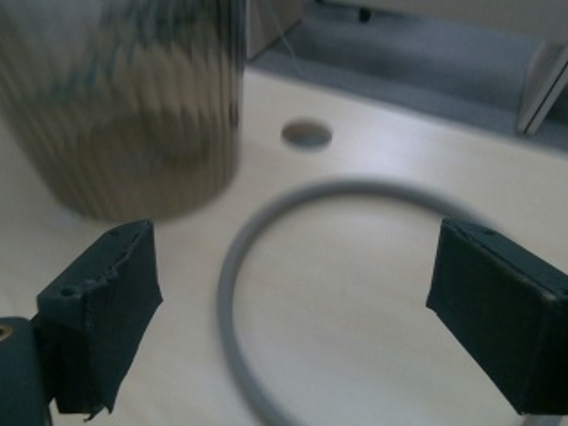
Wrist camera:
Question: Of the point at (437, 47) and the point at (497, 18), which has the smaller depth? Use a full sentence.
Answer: Checking the point at (437, 47) against the point at (497, 18), the one with less depth is the point at (497, 18).

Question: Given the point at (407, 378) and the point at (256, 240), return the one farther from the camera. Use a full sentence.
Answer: Of the point at (407, 378) and the point at (256, 240), the one sitting further away is the point at (256, 240).

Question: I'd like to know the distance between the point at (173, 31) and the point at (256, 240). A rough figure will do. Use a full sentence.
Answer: The vector from the point at (173, 31) to the point at (256, 240) has a length of 15 cm.

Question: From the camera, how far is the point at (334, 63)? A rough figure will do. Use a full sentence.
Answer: The point at (334, 63) is at a depth of 181 cm.

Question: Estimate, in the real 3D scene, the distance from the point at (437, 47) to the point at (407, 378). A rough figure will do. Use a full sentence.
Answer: The point at (437, 47) and the point at (407, 378) sit about 210 cm from each other.

